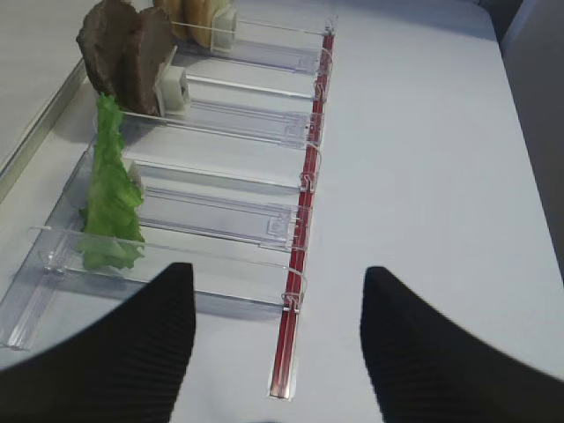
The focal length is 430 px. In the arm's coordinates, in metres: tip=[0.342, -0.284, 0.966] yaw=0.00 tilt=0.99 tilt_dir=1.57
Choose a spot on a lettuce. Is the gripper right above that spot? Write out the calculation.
Lettuce: at (109, 193)
Spot straight below the gripper: (279, 403)
Gap right in the image ≈ -0.104 m
Gap up in the image ≈ 0.103 m
Image right, in the arm's axes = (cos(yaw), sin(yaw)) = (cos(0.00), sin(0.00)) = (1.000, 0.000)
Image up, in the arm's axes = (-sin(yaw), cos(yaw)) = (0.000, 1.000)
Move = gap right × image right + gap up × image up = -0.104 × (1.000, 0.000) + 0.103 × (0.000, 1.000) = (-0.104, 0.103) m
New position = tip + move = (0.342, -0.284) + (-0.104, 0.103) = (0.238, -0.181) m
Length of the move = √((-0.104)² + 0.103²) = 0.146 m
Lined up (within 0.02 m)? 0.146 ≥ 0.02, so no
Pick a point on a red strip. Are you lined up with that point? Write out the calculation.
Red strip: at (304, 220)
Spot straight below the gripper: (279, 403)
Gap right in the image ≈ 0.019 m
Gap up in the image ≈ 0.134 m
Image right, in the arm's axes = (cos(yaw), sin(yaw)) = (cos(0.00), sin(0.00)) = (1.000, 0.000)
Image up, in the arm's axes = (-sin(yaw), cos(yaw)) = (0.000, 1.000)
Move = gap right × image right + gap up × image up = 0.019 × (1.000, 0.000) + 0.134 × (0.000, 1.000) = (0.019, 0.134) m
New position = tip + move = (0.342, -0.284) + (0.019, 0.134) = (0.361, -0.150) m
Length of the move = √(0.019² + 0.134²) = 0.135 m
Lined up (within 0.02 m)? 0.135 ≥ 0.02, so no
